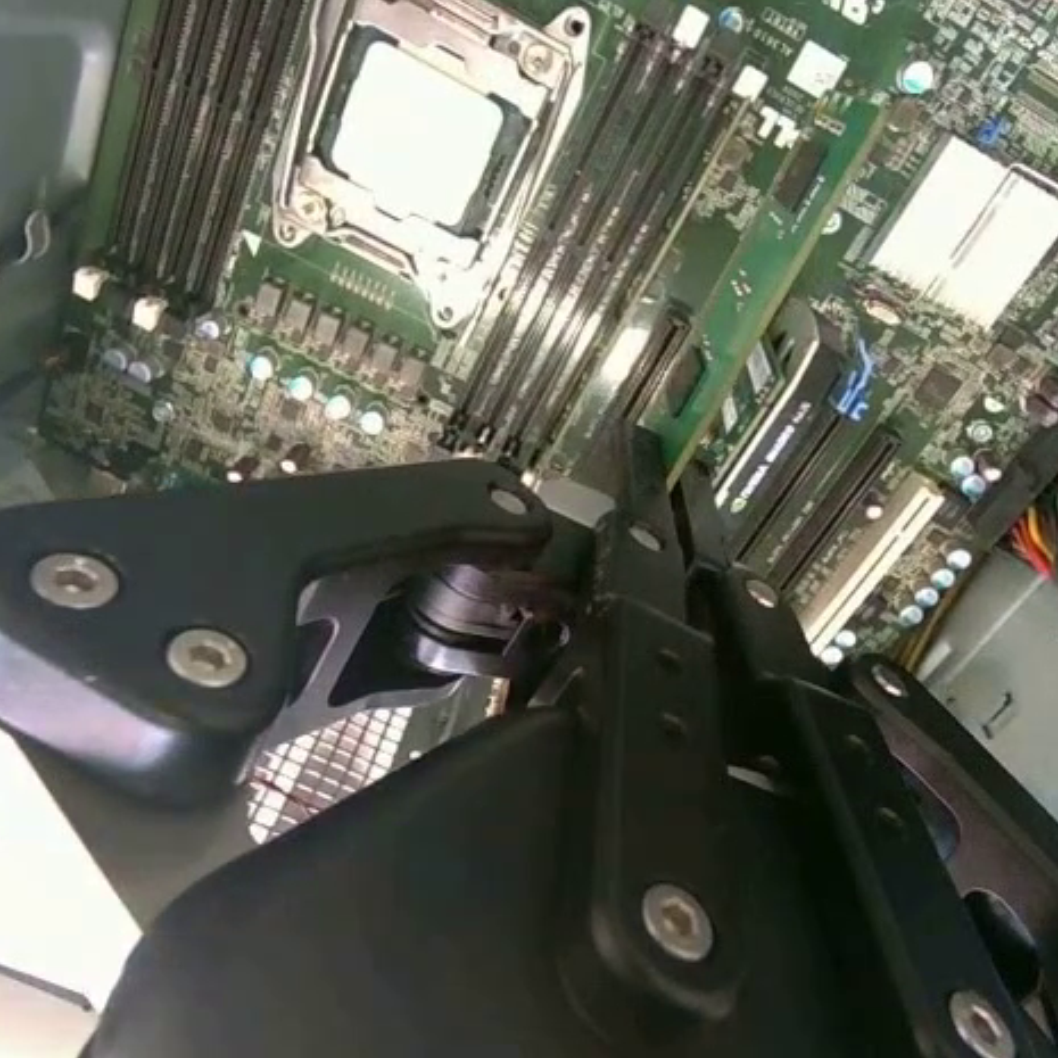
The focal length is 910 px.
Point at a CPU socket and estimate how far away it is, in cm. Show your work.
Position in the image: (437, 103)
Edges: (293, 110), (544, 176)
Size in pixels = √((544 − 293)² + (176 − 110)²) = 260 px
Real size ≈ 7.7 cm
Depth = focal length × real size ÷ size in pixels = 910 × 7.7 ÷ 260 = 26.9 cm
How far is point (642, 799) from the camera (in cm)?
7.5
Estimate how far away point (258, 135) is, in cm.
27.4
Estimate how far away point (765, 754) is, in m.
0.104
